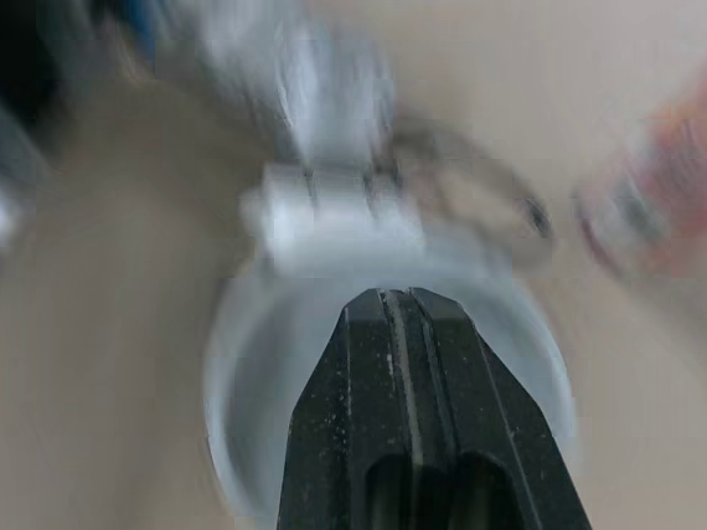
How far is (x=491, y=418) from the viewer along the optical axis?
0.199ft

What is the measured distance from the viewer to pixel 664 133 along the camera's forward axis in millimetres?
234

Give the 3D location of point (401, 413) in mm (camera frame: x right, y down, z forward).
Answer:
(6, 19, 61)

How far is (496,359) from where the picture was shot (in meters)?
0.071

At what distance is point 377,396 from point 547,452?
0.86 inches

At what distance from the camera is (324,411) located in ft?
0.209

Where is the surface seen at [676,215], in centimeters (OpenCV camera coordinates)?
(17.0, -2.6, 25.1)

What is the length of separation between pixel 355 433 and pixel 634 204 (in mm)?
261

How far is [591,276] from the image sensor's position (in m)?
0.281

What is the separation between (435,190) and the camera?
0.285 meters

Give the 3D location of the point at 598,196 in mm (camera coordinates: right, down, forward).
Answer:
(155, -43, 303)

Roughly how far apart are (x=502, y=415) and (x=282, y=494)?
2.9cm

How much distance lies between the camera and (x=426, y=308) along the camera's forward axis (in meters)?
0.079

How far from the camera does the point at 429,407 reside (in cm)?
6.3

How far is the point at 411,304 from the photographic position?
8.2 centimetres
